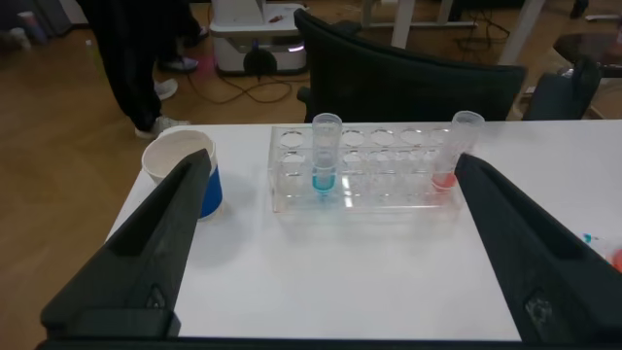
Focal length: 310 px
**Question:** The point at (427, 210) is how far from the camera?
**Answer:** 38.6 cm

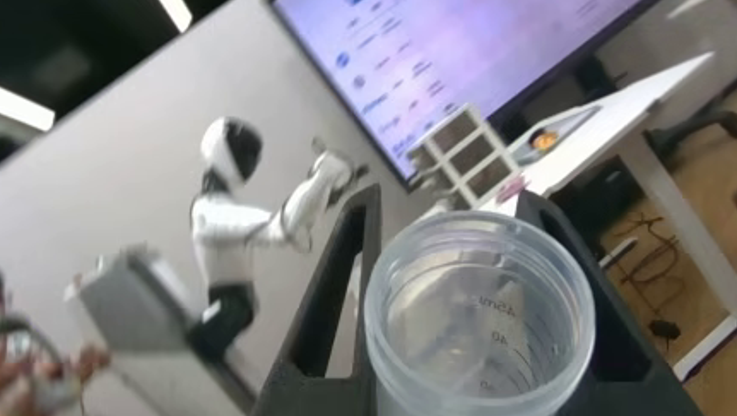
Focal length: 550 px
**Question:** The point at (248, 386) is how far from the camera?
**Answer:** 173.1 cm

